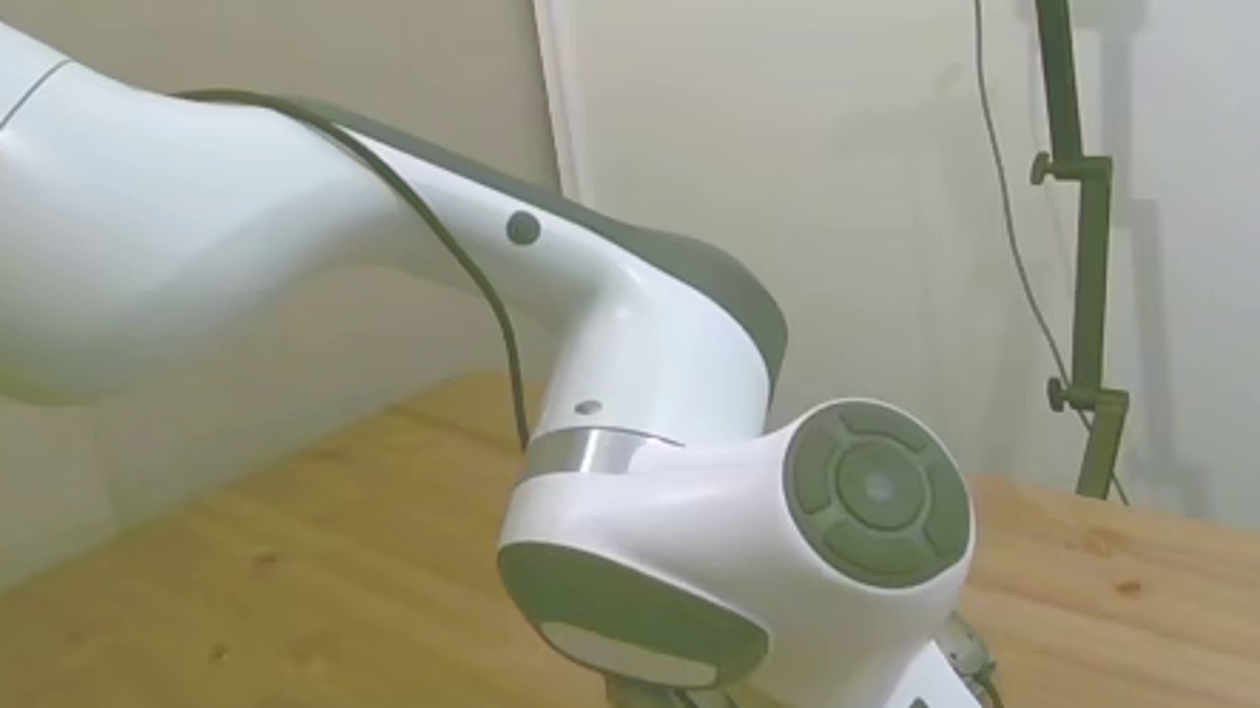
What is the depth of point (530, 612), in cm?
42.3
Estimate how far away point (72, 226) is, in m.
0.327
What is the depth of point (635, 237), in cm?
47.4
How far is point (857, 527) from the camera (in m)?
0.372
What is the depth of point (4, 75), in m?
0.333
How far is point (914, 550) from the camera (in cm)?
37.3
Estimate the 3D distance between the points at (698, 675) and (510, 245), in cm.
18.1
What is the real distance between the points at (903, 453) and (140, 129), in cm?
27.7
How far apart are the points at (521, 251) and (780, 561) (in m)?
0.160
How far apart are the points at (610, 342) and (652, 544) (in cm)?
8.9
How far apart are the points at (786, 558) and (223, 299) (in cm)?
20.6
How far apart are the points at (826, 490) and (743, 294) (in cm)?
11.7
